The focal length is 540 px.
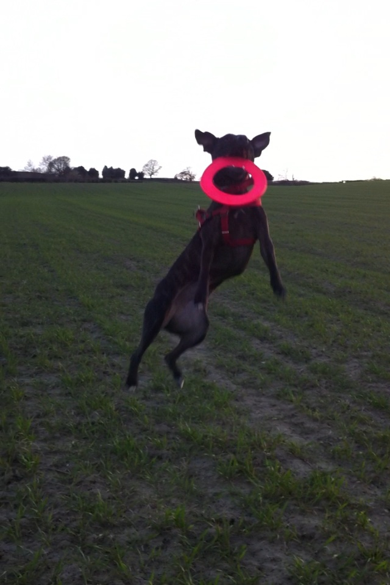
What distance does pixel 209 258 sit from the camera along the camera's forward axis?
2854 millimetres

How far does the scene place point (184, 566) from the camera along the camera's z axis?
369 centimetres

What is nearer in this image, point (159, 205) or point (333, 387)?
point (333, 387)

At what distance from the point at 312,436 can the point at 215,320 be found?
485 centimetres

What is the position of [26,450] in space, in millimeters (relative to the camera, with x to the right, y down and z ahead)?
(-1601, 1496, 5141)

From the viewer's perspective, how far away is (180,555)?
381 centimetres

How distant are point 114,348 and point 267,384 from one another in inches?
102

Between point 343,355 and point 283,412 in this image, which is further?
point 343,355

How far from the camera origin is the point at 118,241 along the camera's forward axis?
22531 millimetres

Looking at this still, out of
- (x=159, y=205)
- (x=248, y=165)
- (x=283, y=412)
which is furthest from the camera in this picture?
(x=159, y=205)

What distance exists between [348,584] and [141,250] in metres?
16.5

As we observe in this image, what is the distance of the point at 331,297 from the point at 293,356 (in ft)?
14.7

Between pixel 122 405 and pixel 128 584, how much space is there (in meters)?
2.82

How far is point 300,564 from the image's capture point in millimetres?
3660

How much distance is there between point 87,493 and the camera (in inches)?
178

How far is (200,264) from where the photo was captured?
119 inches

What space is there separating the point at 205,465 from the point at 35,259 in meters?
13.4

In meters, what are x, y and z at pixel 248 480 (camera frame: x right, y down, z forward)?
(0.47, 1.64, 4.73)

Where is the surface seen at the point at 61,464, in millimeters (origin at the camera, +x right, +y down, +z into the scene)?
(-1240, 1590, 5016)

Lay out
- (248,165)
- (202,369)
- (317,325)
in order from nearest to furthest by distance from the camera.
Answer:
(248,165), (202,369), (317,325)

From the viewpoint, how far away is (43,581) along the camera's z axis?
11.8 ft

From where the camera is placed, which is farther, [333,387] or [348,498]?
[333,387]

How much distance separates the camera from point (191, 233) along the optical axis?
82.2 ft
